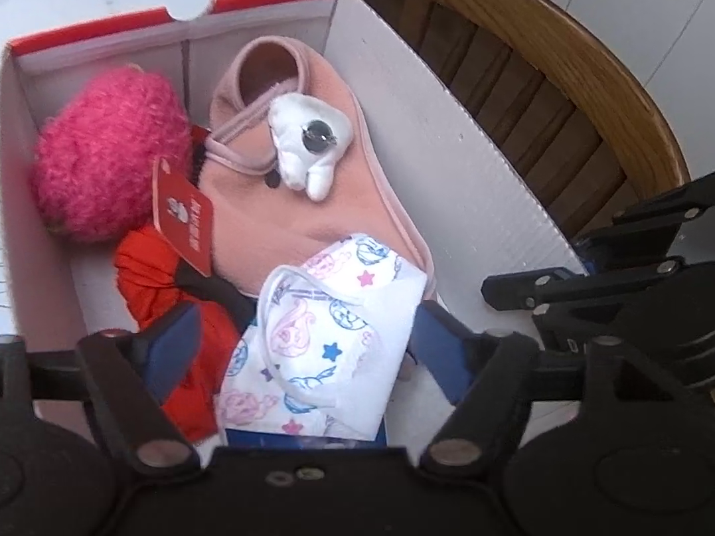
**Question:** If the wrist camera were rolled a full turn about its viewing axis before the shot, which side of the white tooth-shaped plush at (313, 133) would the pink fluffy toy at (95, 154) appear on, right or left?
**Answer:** left

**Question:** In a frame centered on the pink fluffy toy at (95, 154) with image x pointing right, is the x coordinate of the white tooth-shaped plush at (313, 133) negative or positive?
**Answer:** positive

